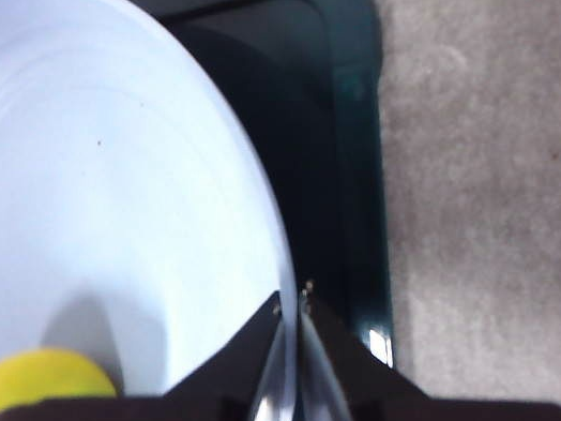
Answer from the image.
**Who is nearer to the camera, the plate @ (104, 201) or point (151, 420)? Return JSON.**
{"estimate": "point (151, 420)"}

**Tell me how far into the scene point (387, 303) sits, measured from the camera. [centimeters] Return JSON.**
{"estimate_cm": 13.9}

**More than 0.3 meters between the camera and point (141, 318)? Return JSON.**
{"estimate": false}

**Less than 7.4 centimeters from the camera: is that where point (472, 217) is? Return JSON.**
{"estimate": false}

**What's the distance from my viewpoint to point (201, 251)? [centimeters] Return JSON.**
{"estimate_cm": 15.9}

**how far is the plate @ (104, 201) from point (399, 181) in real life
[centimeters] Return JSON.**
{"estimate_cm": 10.6}

